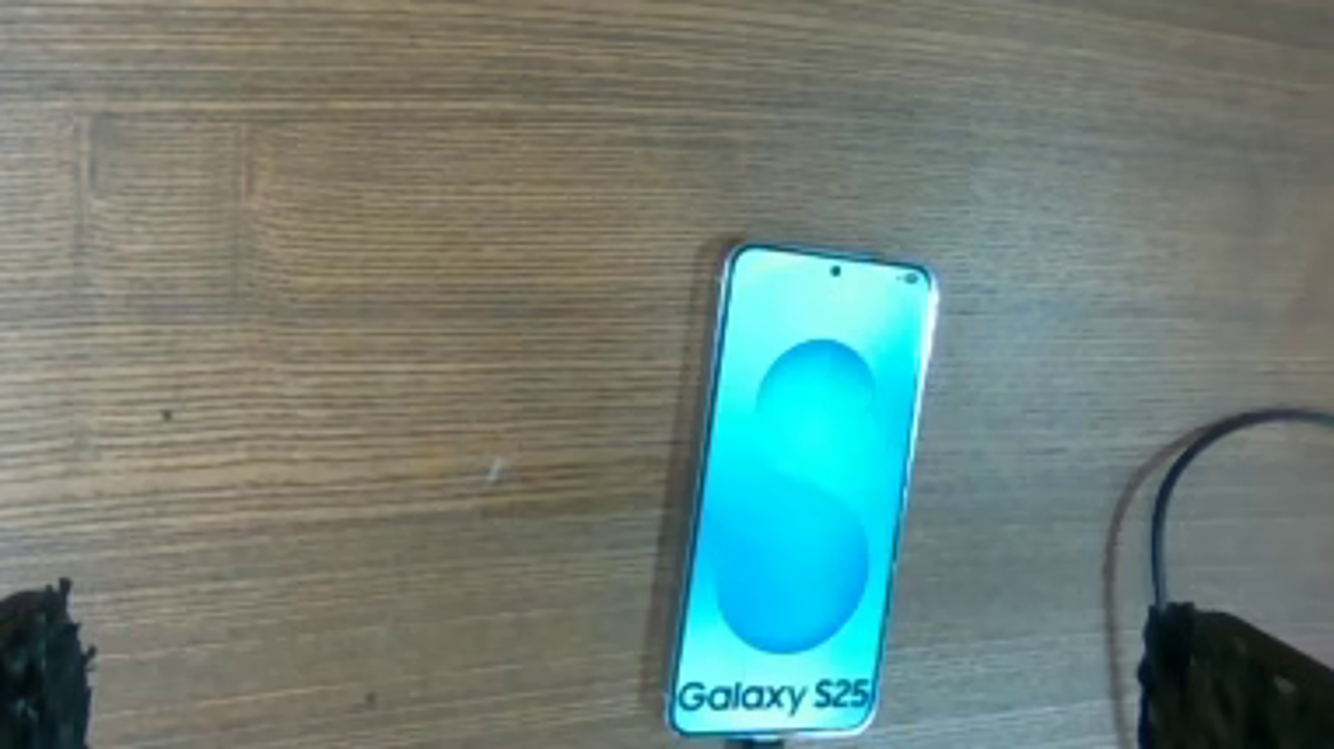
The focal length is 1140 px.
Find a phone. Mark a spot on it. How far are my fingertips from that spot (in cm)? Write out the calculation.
Where the fingertips would meet: at (624, 664), depth ≈ 9.5 cm
Phone: at (824, 330), depth ≈ 33.6 cm
Forward = object depth - fingertip depth = 33.6 - 9.5 = 24.1 cm
Right of the fingertips ≈ 5.7 cm
Down from the fingertips ≈ -1.4 cm
Straight-line distance = √(forward² + right² + down²) = √(24.1² + 5.7² + (-1.4)²) = 24.8 cm
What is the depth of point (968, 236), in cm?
36.2
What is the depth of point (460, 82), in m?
0.30
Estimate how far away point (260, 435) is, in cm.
29.1
